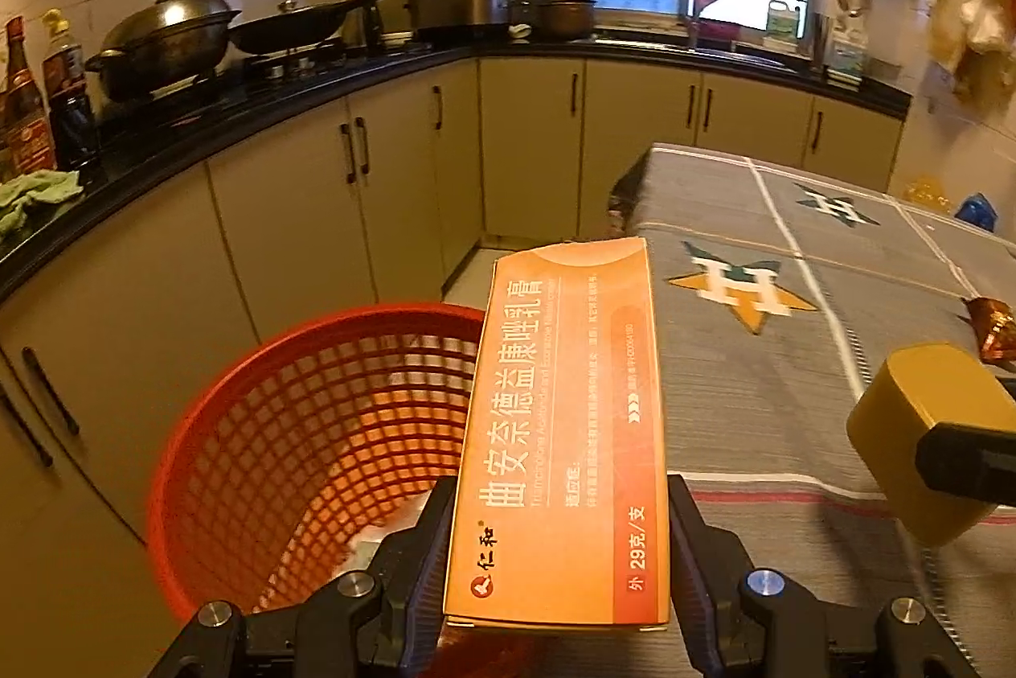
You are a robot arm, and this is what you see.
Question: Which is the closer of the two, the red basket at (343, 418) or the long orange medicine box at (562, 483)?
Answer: the long orange medicine box

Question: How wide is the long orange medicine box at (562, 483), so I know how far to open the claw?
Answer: roughly 4.5 cm

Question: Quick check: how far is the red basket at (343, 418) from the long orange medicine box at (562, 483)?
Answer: roughly 22.0 cm

